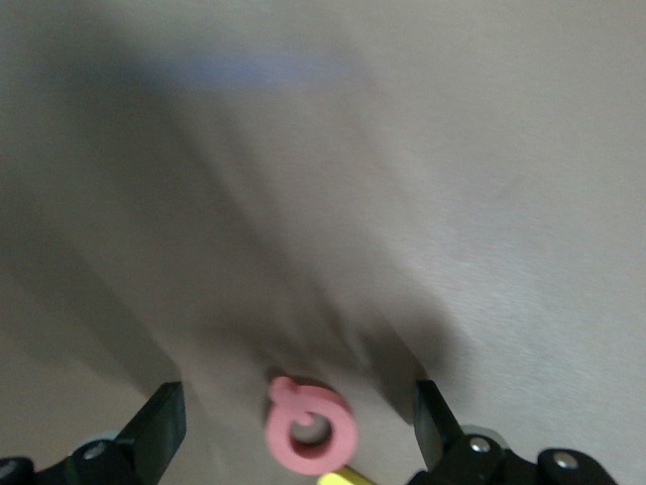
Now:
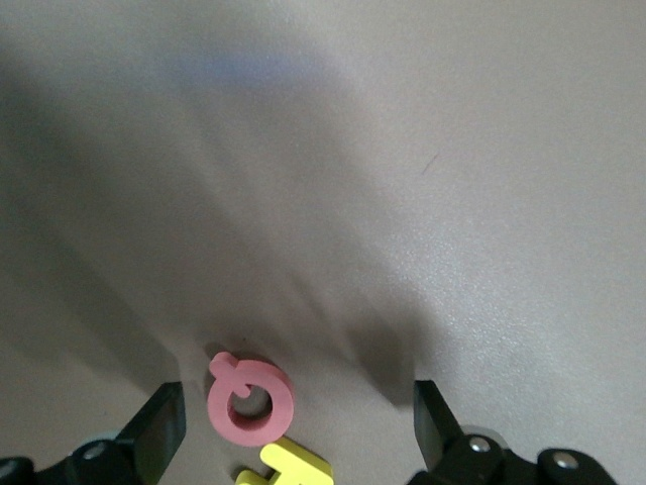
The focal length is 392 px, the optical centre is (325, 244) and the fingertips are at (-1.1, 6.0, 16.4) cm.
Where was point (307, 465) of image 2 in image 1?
out of view
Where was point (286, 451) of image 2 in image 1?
[342, 479]
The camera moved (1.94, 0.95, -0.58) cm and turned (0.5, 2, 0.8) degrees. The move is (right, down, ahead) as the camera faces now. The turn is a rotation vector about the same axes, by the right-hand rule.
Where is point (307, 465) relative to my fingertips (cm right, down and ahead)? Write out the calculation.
In image 1: out of view, so can't triangulate
Estimated depth ≈ 15.1 cm
Right of the camera = (x - centre x) * depth / focal length = (307 - 325) * 15.1 / 392 = -0.7 cm
Down from the camera = (y - centre y) * depth / focal length = (465 - 244) * 15.1 / 392 = 8.5 cm
Offset = (right, down, depth) - fingertips = (-0.7, 8.5, 15.1) - (-1.1, 6.0, 16.4) = (0.4, 2.5, -1.3) cm
Between the fingers? no
